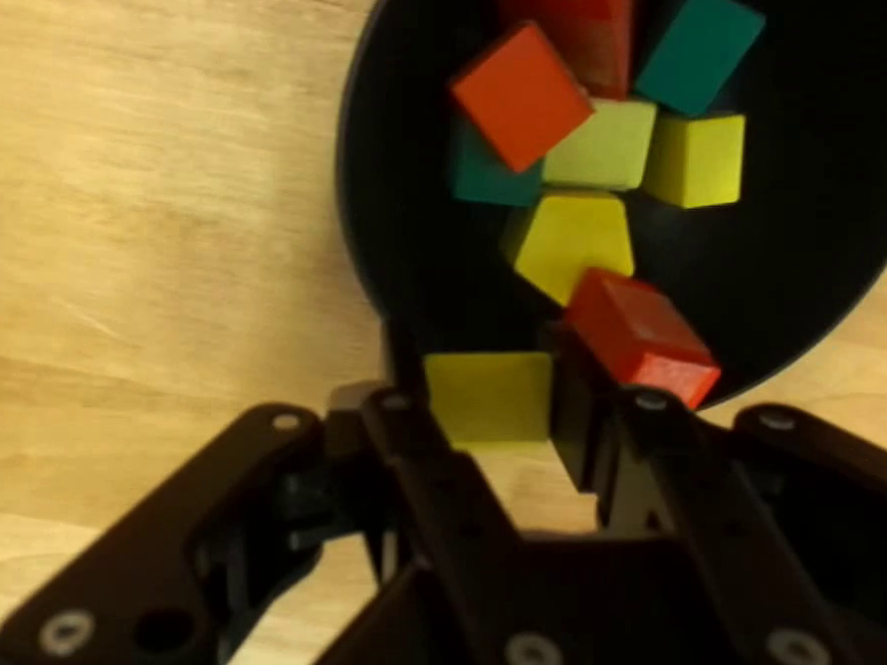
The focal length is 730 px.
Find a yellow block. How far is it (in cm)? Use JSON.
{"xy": [489, 396], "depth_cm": 15.8}
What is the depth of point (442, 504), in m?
0.092
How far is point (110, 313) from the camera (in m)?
0.291
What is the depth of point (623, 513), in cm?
11.8
